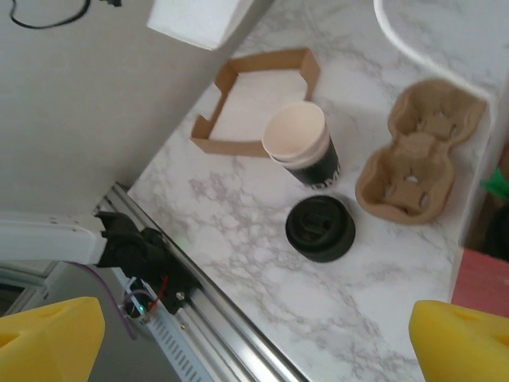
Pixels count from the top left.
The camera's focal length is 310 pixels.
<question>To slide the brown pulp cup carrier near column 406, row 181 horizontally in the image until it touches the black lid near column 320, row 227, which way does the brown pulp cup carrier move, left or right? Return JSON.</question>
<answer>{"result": "left"}</answer>
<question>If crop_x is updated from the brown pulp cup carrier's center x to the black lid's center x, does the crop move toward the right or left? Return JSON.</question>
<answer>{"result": "left"}</answer>
